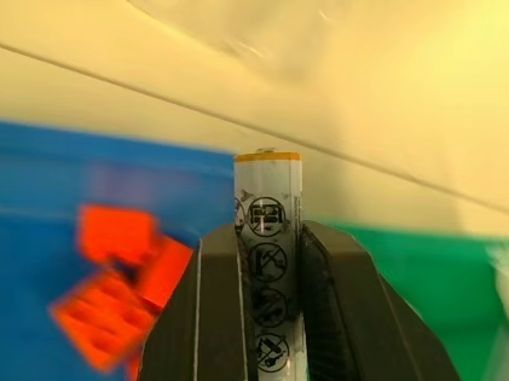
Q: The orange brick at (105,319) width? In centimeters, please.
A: 3.3 centimeters
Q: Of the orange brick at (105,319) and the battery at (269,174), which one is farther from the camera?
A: The orange brick
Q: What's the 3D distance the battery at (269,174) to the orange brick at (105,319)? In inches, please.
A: 5.6 inches
